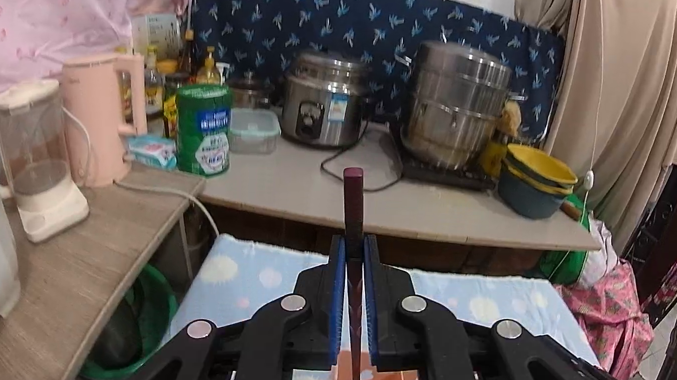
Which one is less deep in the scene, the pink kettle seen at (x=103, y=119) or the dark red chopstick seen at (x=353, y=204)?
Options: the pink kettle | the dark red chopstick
the dark red chopstick
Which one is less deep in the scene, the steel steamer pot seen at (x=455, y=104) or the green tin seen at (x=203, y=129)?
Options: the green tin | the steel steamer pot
the green tin
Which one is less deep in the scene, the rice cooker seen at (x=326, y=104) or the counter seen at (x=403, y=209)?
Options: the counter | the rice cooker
the counter
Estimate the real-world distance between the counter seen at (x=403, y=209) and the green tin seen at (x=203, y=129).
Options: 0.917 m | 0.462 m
0.462 m
